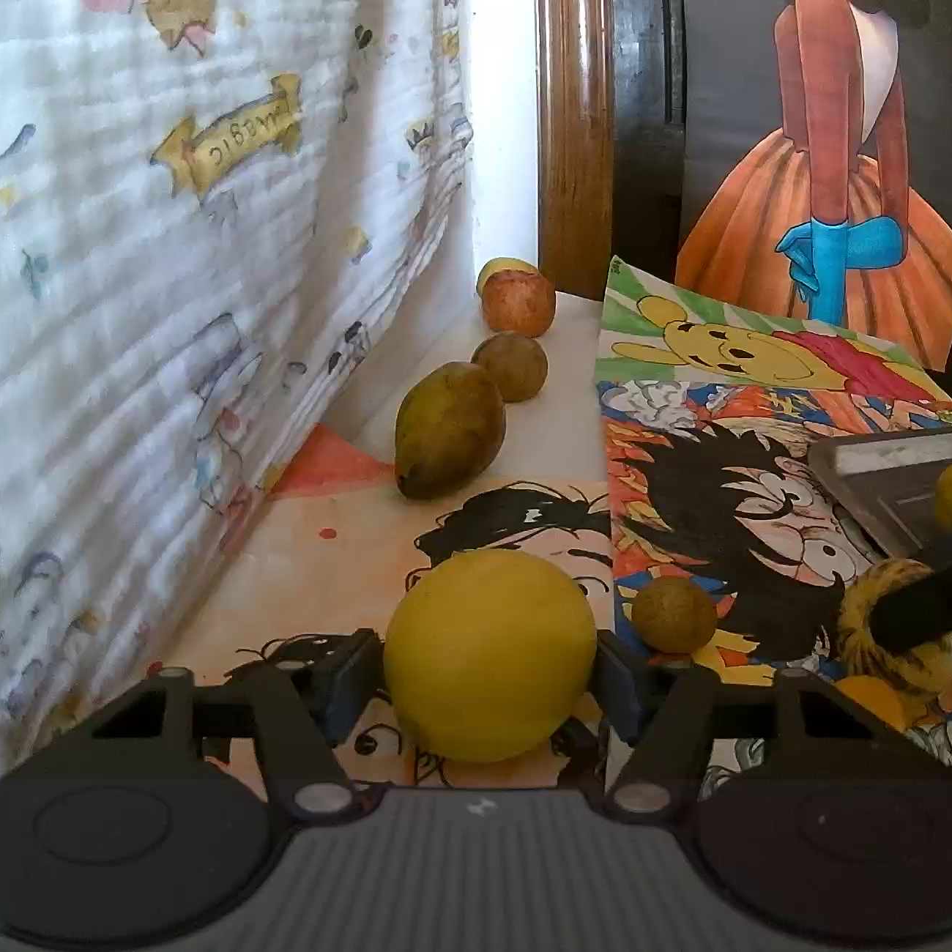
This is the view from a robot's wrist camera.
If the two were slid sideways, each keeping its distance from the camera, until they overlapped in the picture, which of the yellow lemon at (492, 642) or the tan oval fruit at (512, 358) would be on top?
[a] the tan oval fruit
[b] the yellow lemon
[b] the yellow lemon

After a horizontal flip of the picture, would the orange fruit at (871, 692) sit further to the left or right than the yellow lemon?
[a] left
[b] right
[a] left

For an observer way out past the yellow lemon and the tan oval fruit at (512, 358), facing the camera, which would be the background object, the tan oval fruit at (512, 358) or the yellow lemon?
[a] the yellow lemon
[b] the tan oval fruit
[a] the yellow lemon

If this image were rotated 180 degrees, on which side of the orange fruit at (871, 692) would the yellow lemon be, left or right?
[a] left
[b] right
[b] right

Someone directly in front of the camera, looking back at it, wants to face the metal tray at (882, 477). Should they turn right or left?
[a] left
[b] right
[a] left

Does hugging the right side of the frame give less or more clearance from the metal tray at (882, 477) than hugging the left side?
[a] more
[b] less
[b] less

